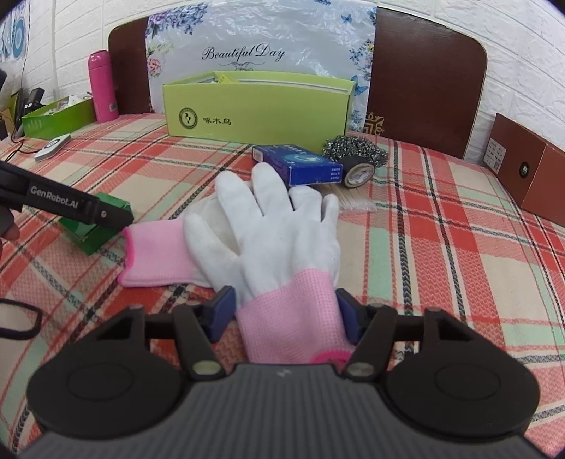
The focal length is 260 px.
The camera is separated from the surface at <369, 49> by 35.2 centimeters.
In camera coordinates, the surface at <106, 274> has a depth of 16.7 centimeters.
The surface at <379, 251> lies at roughly 20.9 centimeters from the camera.
Relative to the camera, the surface at <150, 180> sits at a depth of 27.8 centimeters.
The Euclidean distance from the surface at <299, 3> to the surface at <308, 25> measures 4.9 centimeters.
The straight-line distance between the surface at <150, 180> and the surface at <379, 251> is 25.8 centimeters.
The surface at <308, 25> is at a depth of 35.4 centimeters.
